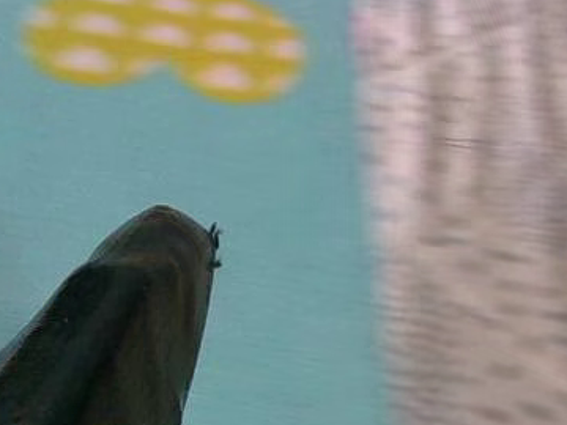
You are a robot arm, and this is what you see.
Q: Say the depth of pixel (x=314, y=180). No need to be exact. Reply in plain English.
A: The range from the camera to pixel (x=314, y=180) is 11 in.
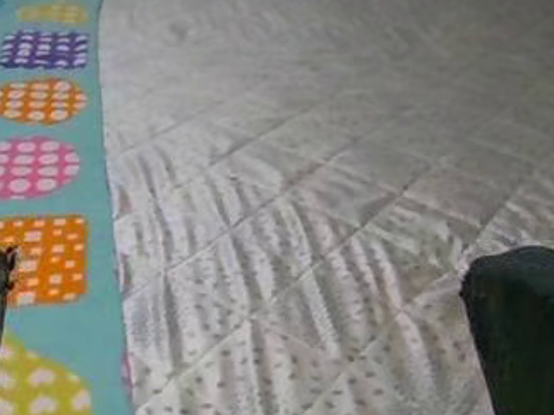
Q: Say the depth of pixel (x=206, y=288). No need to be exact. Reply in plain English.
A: The range from the camera to pixel (x=206, y=288) is 25 in.
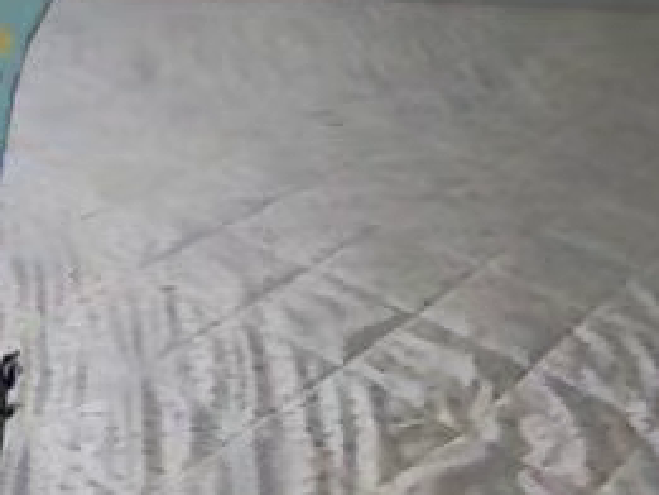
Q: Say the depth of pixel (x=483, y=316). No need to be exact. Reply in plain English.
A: The range from the camera to pixel (x=483, y=316) is 31 in.
